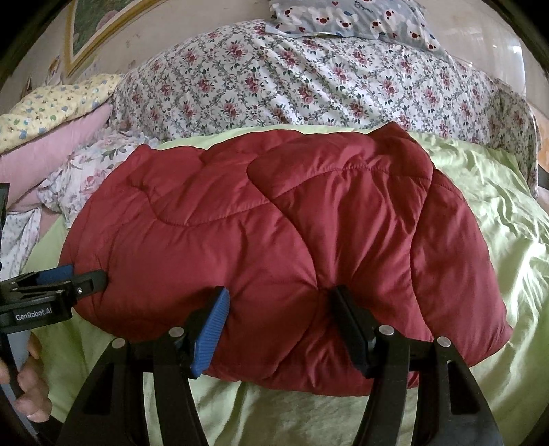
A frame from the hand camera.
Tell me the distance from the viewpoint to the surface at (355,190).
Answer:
Close to 153 mm.
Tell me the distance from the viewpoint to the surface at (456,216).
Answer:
Close to 116 mm.
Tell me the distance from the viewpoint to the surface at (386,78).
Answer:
Close to 410 mm.
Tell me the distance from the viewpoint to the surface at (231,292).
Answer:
Close to 118 mm.
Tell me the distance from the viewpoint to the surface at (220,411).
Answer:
Close to 125 mm.
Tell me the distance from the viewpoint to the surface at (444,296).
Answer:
Close to 91 mm.
